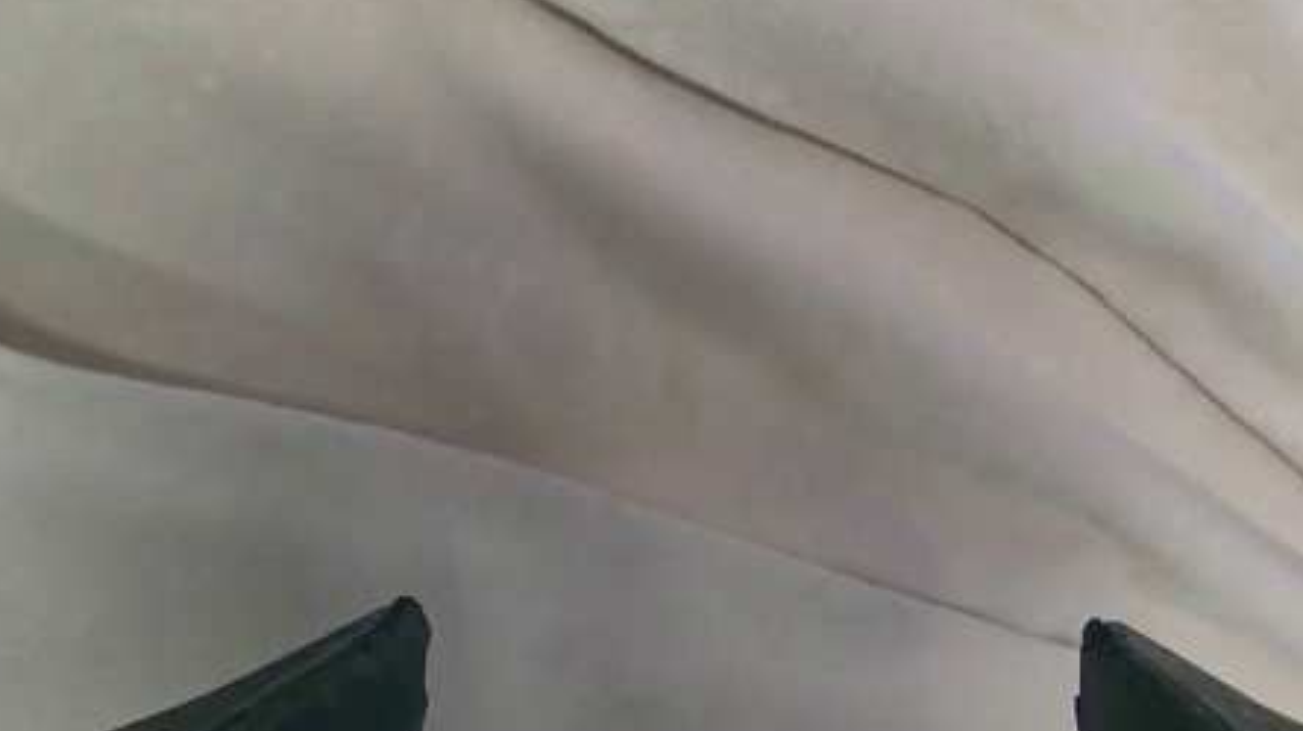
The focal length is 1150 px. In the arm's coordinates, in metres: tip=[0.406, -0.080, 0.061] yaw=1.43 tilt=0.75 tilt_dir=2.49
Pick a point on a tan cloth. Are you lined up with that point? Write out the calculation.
Tan cloth: at (782, 253)
Going straight down, the gripper lands at: (644, 548)
Offset right in the image ≈ 0.024 m
Offset up in the image ≈ 0.048 m
Image right, in the arm's axes = (cos(yaw), sin(yaw)) = (cos(1.43), sin(1.43)) = (0.140, 0.990)
Image up, in the arm's axes = (-sin(yaw), cos(yaw)) = (-0.990, 0.140)
Move = offset right * image right + offset up * image up = 0.024 * (0.140, 0.990) + 0.048 * (-0.990, 0.140) = (-0.044, 0.030) m
New position = tip + move = (0.406, -0.080) + (-0.044, 0.030) = (0.362, -0.050) m
Length of the move = sqrt((-0.044)^2 + 0.030^2) = 0.053 m
Lined up (within 0.02 m)? 0.053 >= 0.02, so no
